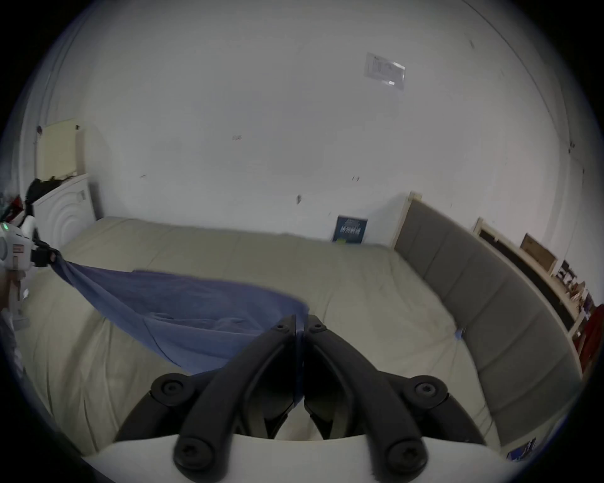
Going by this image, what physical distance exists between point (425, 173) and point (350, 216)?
0.527 metres

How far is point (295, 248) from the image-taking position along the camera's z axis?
0.810 meters

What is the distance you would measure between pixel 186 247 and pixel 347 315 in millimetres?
689

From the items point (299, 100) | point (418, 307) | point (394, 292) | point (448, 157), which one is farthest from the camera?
point (448, 157)

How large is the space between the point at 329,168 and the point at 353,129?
0.233 metres

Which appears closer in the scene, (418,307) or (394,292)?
(418,307)

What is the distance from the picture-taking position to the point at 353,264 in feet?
2.439

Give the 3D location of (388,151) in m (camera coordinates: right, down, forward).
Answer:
(0.444, -0.466, 0.776)

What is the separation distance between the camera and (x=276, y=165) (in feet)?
2.664

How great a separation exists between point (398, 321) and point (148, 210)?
1.428 meters

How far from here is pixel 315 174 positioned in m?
0.839

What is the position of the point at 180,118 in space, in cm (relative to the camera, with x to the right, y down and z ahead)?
(-63.9, -64.6, 64.4)

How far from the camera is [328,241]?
101.4 cm

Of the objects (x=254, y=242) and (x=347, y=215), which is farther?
(x=347, y=215)

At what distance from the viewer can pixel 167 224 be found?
86.5cm

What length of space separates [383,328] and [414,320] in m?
0.125

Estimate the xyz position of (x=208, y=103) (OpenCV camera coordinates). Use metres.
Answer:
(-0.464, -0.684, 0.629)

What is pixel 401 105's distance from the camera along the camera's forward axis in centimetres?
64.8

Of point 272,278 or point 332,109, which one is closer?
point 272,278

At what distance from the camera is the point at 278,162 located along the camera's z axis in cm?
80.5

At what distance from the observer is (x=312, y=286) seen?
59.5cm

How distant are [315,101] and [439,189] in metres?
0.878

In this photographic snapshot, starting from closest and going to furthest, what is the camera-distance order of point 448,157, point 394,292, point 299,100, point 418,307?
point 418,307 < point 394,292 < point 299,100 < point 448,157
